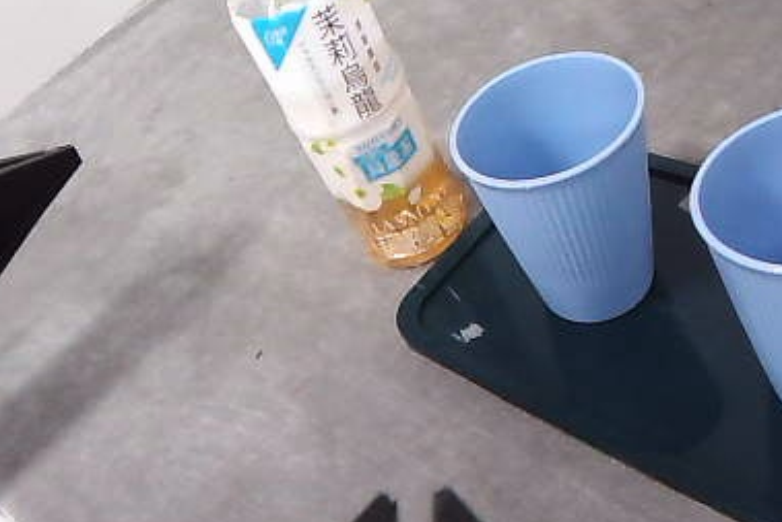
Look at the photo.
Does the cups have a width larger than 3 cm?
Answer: Yes.
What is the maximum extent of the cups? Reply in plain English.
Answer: The longest visible dimension of the cups is 12.1 cm.
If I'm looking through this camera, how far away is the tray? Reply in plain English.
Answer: From where the picture was taken, the tray is about 39.8 cm away.
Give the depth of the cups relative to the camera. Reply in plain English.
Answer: The photo places the cups at a depth of 36.0 cm.
